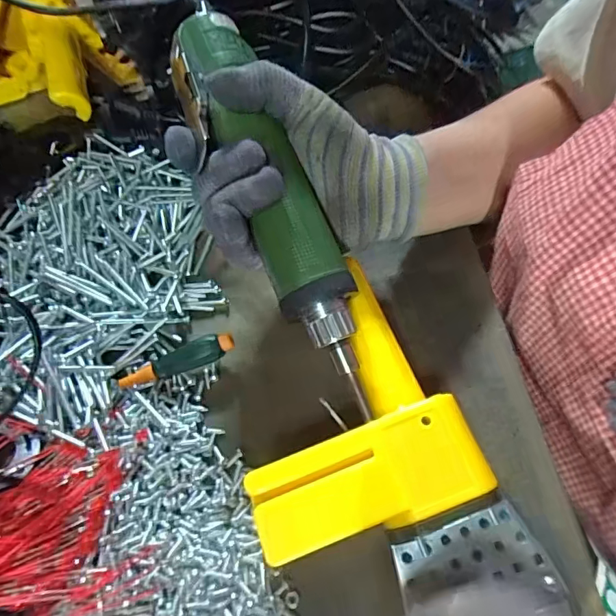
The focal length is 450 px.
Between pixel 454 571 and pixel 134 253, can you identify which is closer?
pixel 454 571

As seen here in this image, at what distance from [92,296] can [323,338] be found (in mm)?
179

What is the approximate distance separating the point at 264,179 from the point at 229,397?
14.2 centimetres

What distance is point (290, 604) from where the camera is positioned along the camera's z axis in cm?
22.6

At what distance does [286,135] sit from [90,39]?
0.267 meters

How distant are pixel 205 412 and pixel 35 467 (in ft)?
0.315

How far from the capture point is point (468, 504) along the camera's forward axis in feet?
0.647

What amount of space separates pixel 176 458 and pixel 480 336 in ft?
0.653

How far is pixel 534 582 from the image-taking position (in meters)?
0.200

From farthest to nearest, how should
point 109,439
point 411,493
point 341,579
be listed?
point 109,439
point 341,579
point 411,493

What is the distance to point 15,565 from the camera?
0.225 m

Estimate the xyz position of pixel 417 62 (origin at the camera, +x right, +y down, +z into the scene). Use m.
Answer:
(0.100, -0.225, 0.400)

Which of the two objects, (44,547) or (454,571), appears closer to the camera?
(454,571)

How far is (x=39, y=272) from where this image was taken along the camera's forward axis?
0.315 m

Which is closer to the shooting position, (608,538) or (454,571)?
(454,571)

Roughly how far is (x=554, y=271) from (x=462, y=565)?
152mm

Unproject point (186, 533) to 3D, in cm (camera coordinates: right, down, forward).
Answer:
(-6.5, 12.1, 24.4)

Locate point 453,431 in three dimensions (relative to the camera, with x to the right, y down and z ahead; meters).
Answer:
(0.069, 0.058, 0.212)

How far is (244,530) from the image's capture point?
0.243m

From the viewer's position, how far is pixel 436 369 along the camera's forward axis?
0.276 meters

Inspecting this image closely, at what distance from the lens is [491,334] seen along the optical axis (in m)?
0.280

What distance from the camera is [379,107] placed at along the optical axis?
40.5cm

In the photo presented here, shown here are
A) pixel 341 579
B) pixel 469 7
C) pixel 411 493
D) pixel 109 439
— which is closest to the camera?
pixel 411 493
